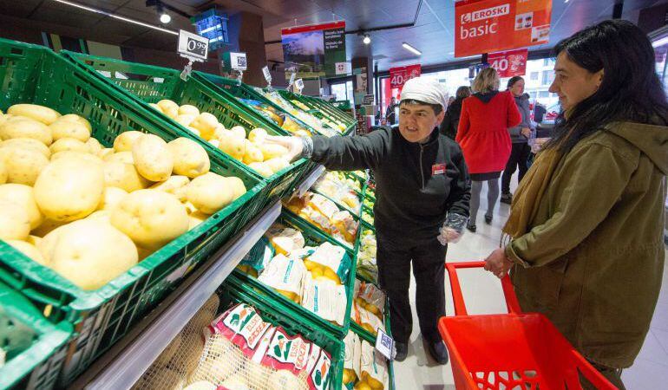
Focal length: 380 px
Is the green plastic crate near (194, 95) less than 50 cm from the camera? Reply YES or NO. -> NO
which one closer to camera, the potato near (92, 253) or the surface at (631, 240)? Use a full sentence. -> Of the potato near (92, 253) and the surface at (631, 240), the one in front from the camera's view is the potato near (92, 253).
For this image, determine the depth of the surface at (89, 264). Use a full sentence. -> The camera is separated from the surface at (89, 264) by 33.6 cm.
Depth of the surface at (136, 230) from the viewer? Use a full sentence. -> The camera is separated from the surface at (136, 230) by 39.6 cm.
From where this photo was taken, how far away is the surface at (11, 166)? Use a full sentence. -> Relative to the camera, the surface at (11, 166) sits at a depth of 41.6 cm.
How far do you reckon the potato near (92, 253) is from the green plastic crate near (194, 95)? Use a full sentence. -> The segment joining the potato near (92, 253) and the green plastic crate near (194, 95) has a length of 57.2 cm.
